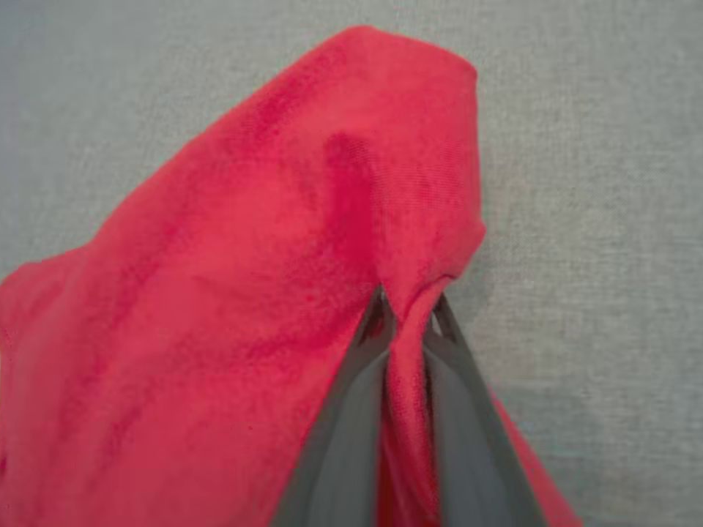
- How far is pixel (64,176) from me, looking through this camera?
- approximately 20.6 centimeters
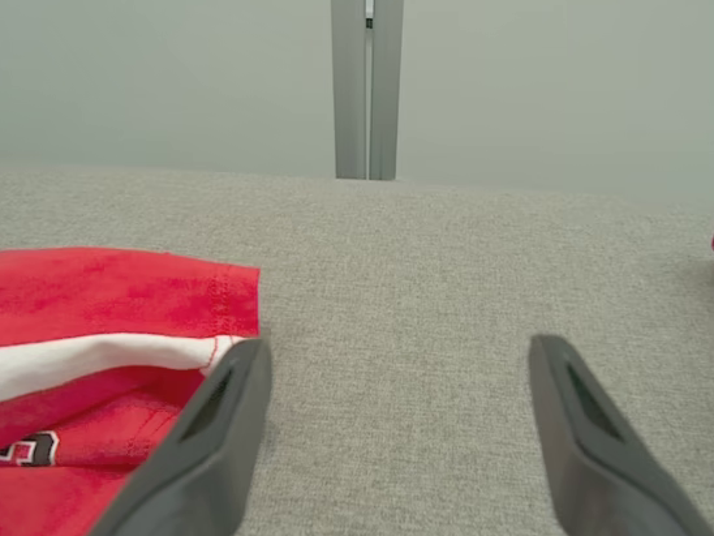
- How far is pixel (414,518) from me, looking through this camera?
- approximately 21.1 centimeters
